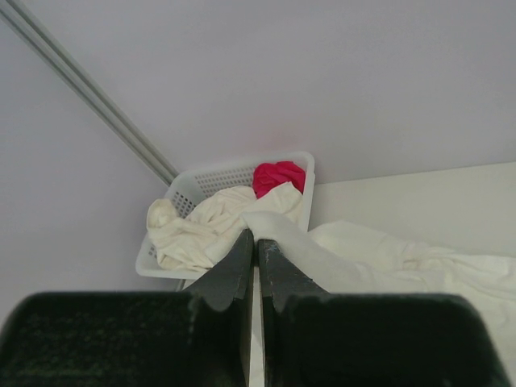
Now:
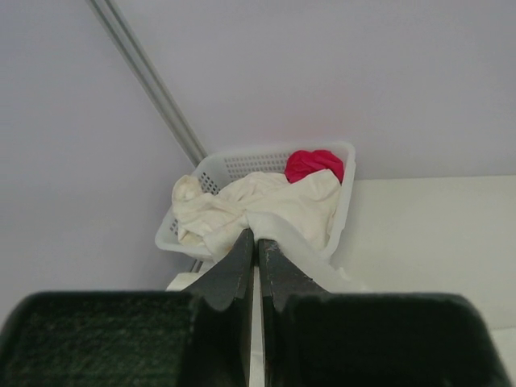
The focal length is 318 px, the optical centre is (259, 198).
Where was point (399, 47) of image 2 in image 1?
[337, 64]
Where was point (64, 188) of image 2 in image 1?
[37, 236]
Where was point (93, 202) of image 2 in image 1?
[68, 244]
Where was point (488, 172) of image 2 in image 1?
[442, 167]
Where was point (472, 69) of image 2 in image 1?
[409, 78]
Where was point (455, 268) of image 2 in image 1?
[413, 267]
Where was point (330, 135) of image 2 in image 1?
[289, 147]
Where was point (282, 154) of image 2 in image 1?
[248, 167]
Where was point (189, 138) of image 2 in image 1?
[157, 161]
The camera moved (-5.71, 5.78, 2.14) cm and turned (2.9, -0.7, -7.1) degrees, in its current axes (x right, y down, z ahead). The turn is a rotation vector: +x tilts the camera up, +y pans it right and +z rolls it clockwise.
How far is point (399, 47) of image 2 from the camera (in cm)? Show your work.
Same point in image 1: (337, 64)
Lens distortion: small
With the camera's turn undone = (337, 64) rotated by (-2.9, 0.7, 7.1) degrees = (354, 93)
Shift in y = 93 - 47 = 46 px
Pixels from centre = 93 - 198 = -105 px
Depth = (focal length * move down - pixels from centre * move ahead) / shift = (318 * 5.78 - (-105) * 2.14) / 46 = (1838.04 - (-224.7)) / 46 = 2062.74 / 46 = 44.8 cm
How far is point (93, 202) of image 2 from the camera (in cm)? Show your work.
Same point in image 1: (68, 244)
Lens distortion: small
With the camera's turn undone = (68, 244) rotated by (-2.9, 0.7, 7.1) degrees = (67, 236)
Shift in y = 236 - 202 = 34 px
Pixels from centre = 236 - 198 = 38 px
Depth = (focal length * move down - pixels from centre * move ahead) / shift = (318 * 5.78 - 38 * 2.14) / 34 = (1838.04 - 81.32) / 34 = 1756.72 / 34 = 51.7 cm
